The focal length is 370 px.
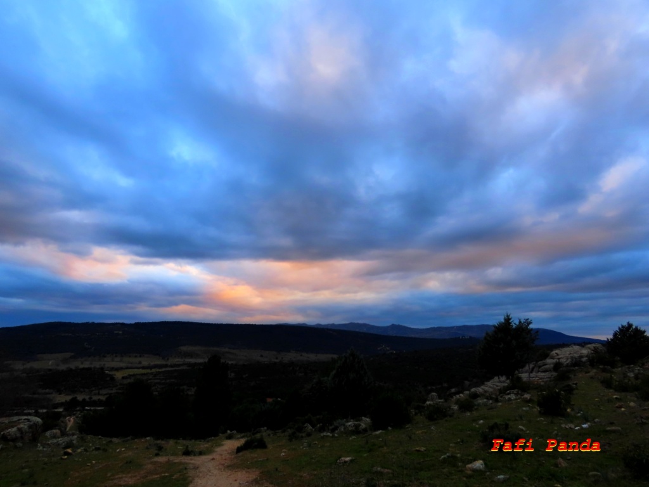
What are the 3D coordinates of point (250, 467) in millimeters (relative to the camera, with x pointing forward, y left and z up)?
(15578, 3152, -9484)

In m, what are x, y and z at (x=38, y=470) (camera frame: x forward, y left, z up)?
(17.67, 13.71, -10.91)

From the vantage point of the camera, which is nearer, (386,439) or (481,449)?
(481,449)

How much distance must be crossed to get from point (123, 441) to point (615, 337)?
152ft

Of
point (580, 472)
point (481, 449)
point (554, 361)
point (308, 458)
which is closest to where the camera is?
point (580, 472)

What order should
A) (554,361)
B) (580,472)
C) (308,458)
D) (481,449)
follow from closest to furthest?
(580,472), (481,449), (308,458), (554,361)

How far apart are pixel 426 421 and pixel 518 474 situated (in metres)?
9.92

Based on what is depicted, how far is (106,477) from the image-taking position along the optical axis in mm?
15453

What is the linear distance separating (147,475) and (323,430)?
410 inches

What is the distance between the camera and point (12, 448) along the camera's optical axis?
2436 centimetres

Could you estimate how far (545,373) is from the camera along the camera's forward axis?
33.2m

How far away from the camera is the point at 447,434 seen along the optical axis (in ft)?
50.0

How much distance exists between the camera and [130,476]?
605 inches

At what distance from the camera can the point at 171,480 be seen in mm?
14258

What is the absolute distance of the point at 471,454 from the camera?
12.1 metres

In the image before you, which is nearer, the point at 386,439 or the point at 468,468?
the point at 468,468

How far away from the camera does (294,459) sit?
1572cm

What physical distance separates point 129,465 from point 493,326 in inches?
1180

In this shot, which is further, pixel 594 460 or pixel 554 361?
pixel 554 361

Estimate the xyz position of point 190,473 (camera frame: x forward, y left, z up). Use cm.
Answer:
(1550, 565, -968)

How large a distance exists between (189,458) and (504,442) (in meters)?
15.9

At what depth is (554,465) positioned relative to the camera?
34.2ft

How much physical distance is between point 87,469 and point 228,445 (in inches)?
351
